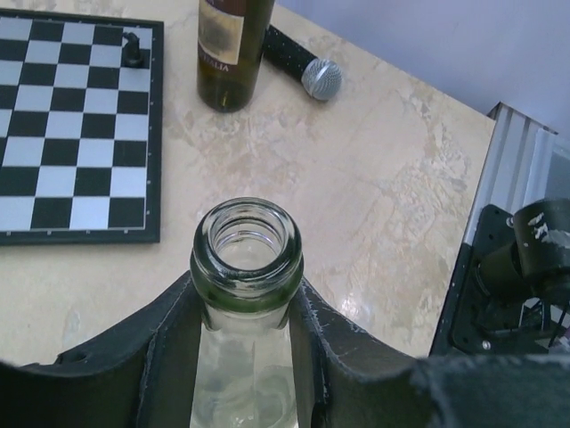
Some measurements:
Depth-wise, pixel 158,232 exceeds pixel 220,241 by 270 mm.
Judging by eye, pixel 164,234 is 402 mm from the camera.
The camera sees pixel 158,354 at a depth of 79 mm.
distance from pixel 202,121 to pixel 478,317 is roughly 395 mm
The distance between the lens and pixel 484,322 is 429 mm.
The distance from the camera to pixel 202,121 is 475 mm.
Measured from the camera, pixel 478,317 is 431 mm away.
